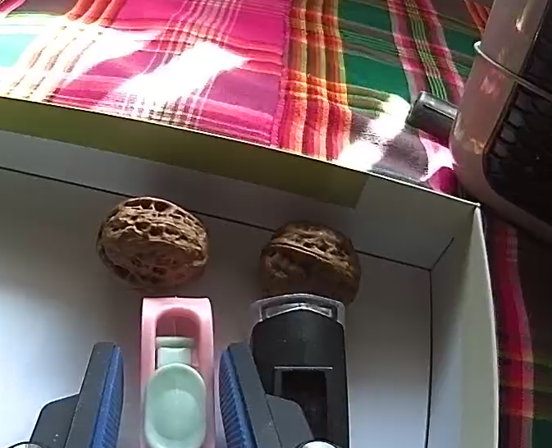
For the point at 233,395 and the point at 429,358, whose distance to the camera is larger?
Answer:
The point at 429,358.
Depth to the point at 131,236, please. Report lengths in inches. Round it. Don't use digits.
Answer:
Five inches.
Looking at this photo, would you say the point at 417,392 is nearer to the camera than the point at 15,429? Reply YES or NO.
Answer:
NO.
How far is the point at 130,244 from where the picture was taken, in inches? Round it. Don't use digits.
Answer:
Five inches.
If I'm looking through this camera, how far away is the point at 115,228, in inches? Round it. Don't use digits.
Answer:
Five inches.
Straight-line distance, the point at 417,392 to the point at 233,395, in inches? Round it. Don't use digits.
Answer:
Three inches.
